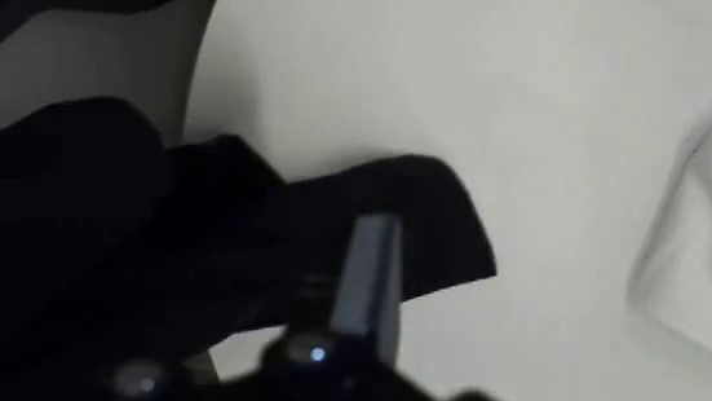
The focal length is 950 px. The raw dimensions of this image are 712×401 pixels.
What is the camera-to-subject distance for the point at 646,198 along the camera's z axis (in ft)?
2.032

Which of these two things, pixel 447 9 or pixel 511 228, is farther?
pixel 511 228

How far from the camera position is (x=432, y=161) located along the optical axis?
2.188ft

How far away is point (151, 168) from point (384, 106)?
0.197m

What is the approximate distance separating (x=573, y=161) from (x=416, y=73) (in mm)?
123

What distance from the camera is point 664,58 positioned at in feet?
1.881

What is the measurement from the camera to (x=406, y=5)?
2.065 feet

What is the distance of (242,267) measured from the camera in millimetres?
564

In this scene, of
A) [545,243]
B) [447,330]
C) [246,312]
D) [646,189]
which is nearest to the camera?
[246,312]

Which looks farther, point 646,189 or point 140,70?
point 140,70

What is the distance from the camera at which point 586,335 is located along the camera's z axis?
26.98 inches

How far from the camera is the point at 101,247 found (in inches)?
19.78

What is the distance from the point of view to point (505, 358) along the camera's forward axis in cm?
72.3

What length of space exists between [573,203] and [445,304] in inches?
5.42

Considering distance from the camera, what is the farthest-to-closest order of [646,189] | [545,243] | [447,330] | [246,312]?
[447,330] → [545,243] → [646,189] → [246,312]

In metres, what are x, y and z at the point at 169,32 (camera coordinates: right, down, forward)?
(-0.134, -0.123, 0.710)

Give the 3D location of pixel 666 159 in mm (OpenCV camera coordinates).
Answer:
(203, -26, 602)

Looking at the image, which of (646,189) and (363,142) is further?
(363,142)

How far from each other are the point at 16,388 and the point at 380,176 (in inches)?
10.65

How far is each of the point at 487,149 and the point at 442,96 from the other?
0.048 meters

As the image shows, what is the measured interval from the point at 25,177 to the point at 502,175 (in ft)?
1.028

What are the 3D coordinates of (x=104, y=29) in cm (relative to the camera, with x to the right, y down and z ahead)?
(-16.4, -11.4, 64.6)

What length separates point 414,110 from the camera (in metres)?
0.660
